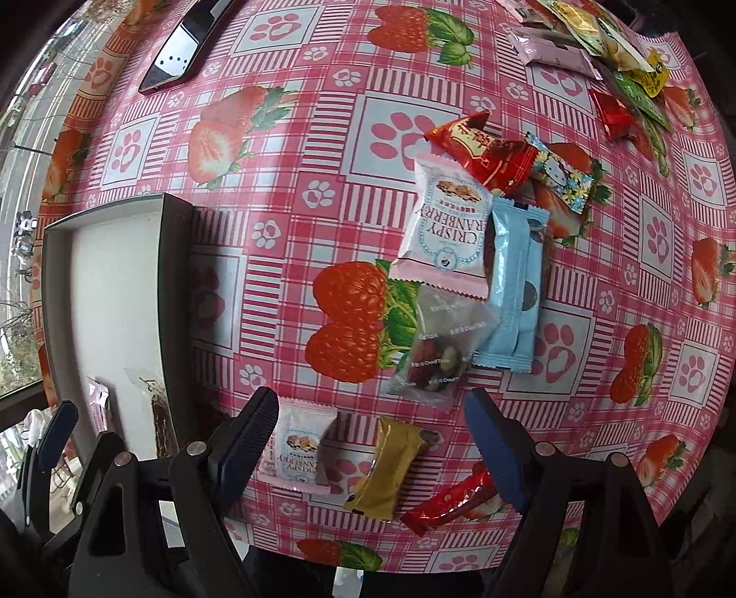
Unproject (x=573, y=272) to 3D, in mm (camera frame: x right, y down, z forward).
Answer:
(180, -37, 205)

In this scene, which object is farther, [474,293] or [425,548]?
[425,548]

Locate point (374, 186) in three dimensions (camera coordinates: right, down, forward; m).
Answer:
(0.002, -0.094, 0.196)

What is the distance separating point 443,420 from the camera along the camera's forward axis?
0.728 ft

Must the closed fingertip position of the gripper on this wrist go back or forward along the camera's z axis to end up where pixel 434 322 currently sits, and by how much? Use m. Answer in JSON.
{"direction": "forward", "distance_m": 0.066}

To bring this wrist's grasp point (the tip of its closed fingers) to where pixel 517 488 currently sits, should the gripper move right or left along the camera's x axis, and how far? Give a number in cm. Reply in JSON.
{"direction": "right", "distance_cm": 3.9}

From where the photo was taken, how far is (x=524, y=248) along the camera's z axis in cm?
18.1

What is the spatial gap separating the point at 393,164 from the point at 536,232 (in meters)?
0.119

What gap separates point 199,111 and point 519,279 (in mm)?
319

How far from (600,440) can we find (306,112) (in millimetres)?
456

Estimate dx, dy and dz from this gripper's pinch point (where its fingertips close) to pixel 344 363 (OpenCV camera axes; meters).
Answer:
(-0.021, 0.001, 0.086)

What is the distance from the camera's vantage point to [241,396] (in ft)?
0.723

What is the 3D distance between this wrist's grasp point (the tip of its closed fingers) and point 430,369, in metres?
0.081

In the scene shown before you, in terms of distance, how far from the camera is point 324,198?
7.78 inches

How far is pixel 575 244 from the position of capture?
0.201m

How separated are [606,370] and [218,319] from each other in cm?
37.6

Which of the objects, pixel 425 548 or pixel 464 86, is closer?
pixel 464 86

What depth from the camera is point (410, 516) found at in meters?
0.237

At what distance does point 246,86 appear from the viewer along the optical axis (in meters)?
0.181

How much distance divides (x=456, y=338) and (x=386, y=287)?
2.46 inches

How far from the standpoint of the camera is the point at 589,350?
0.707 feet

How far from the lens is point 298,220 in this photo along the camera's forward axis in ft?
0.656

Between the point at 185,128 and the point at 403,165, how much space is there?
0.212 m

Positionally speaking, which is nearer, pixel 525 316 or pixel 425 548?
pixel 525 316

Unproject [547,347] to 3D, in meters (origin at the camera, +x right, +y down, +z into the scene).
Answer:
(0.154, 0.029, 0.215)
